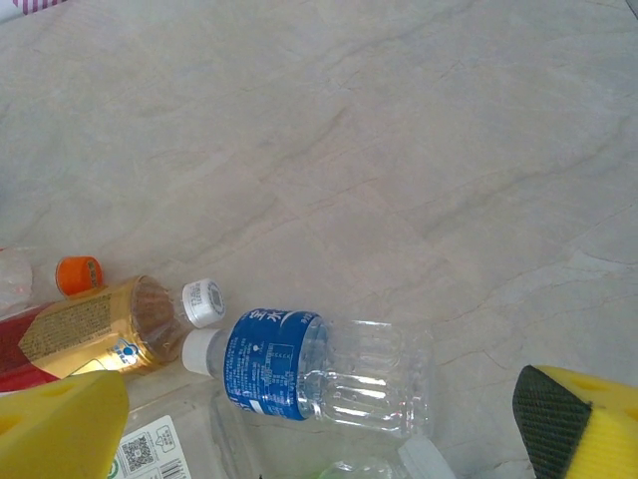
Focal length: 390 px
<question>If this photo were printed on thin paper and viewed through the back against a light, would the orange cap at <78, 273> appear to the left or right of the blue-labelled bottle at <293, 364>?</question>
<answer>right</answer>
<question>If a sideways scanning beam hits the orange cap at <78, 273> after the blue-labelled bottle at <293, 364>, is it travelling toward the right or left?</question>
<answer>left</answer>
<question>Measuring in pixels up from the bottom edge of the photo, is the orange cap at <78, 273> at a greater height than the blue-labelled bottle at <293, 364>?</question>
<answer>yes</answer>
